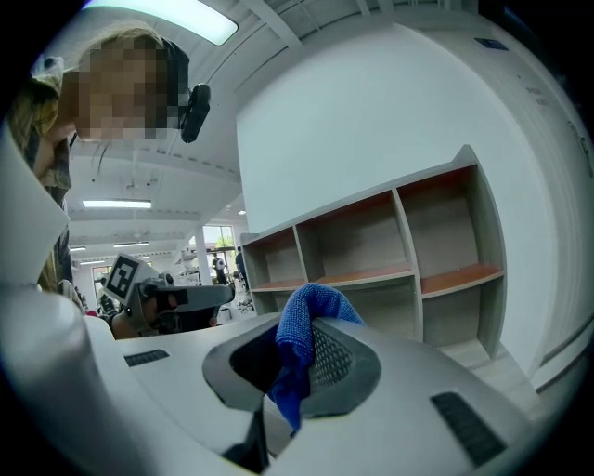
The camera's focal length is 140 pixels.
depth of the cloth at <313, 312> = 9.6 centimetres
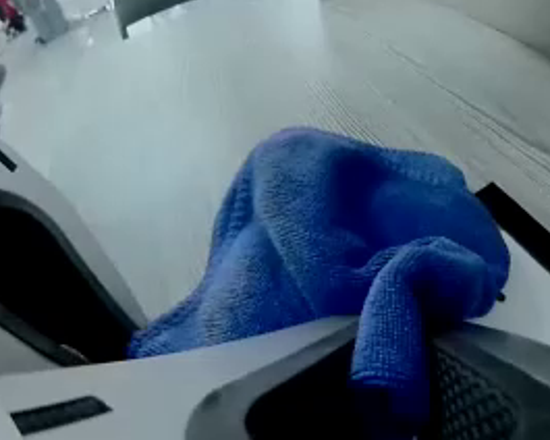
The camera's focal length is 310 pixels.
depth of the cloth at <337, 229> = 12.3 centimetres
